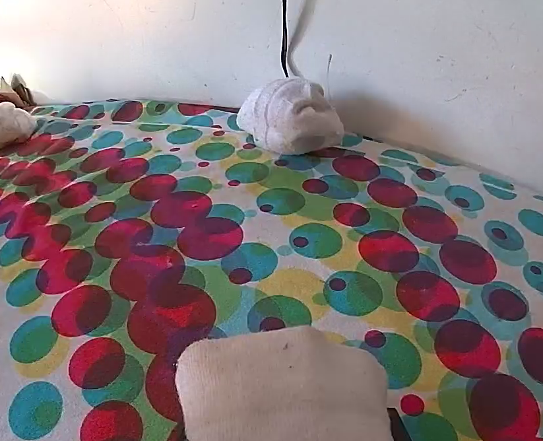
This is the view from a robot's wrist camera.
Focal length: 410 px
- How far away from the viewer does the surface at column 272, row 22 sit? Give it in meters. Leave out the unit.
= 0.253
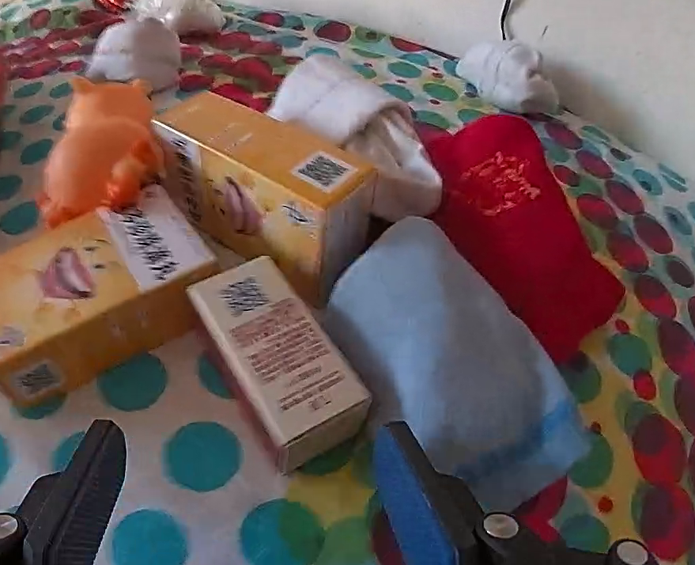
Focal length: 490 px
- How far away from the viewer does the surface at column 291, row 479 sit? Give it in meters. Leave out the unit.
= 0.143
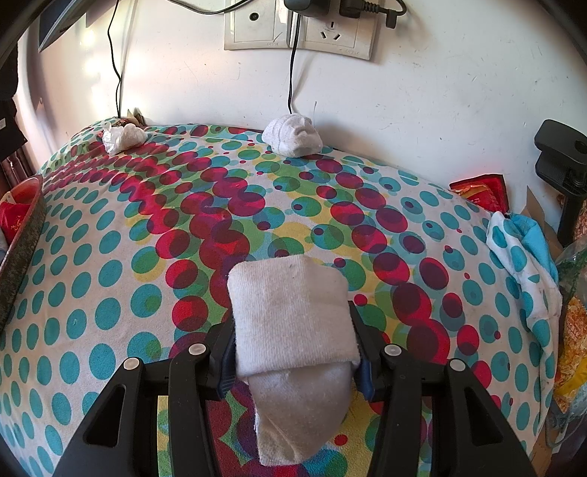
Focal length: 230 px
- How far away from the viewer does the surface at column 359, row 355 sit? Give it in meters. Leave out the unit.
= 0.075
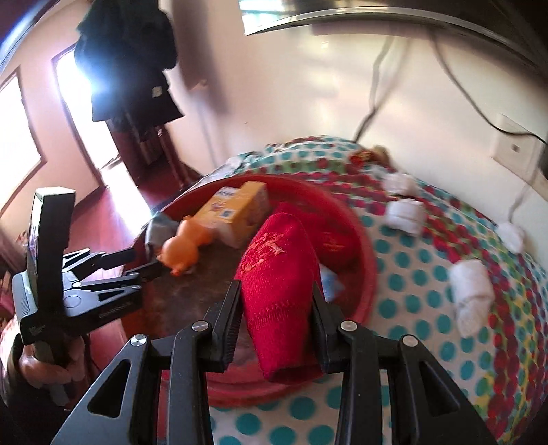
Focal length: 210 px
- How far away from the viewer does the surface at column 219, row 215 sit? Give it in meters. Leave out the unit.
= 0.263
